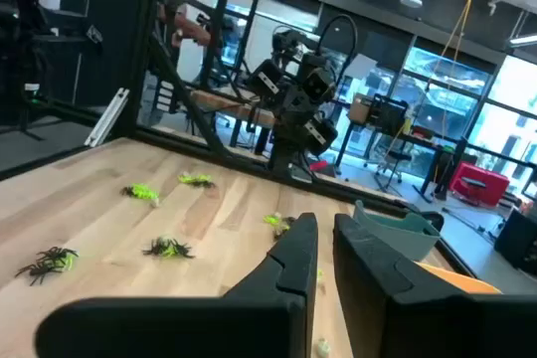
<question>In a NumPy image array indexed as img[row, col] with row 0 at the top, is the row index of the green spider at (139, 192) larger than that of the small black plastic spider at (40, 268)?</question>
<answer>No.</answer>
<question>Assuming they are the same real size, which would fill more of this camera's frame, the green spider at (139, 192) or the small black plastic spider at (40, 268)?</question>
<answer>The small black plastic spider.</answer>
<question>For a time-of-flight sensor at the lens, would the small black plastic spider at (40, 268) or the green spider at (139, 192) return its echo later? Answer the small black plastic spider at (40, 268) or the green spider at (139, 192).</question>
<answer>The green spider.</answer>
<question>Would a gripper entering from the right border of the photo reach the small black plastic spider at (40, 268) sooner than one entering from the left border?</question>
<answer>No.</answer>
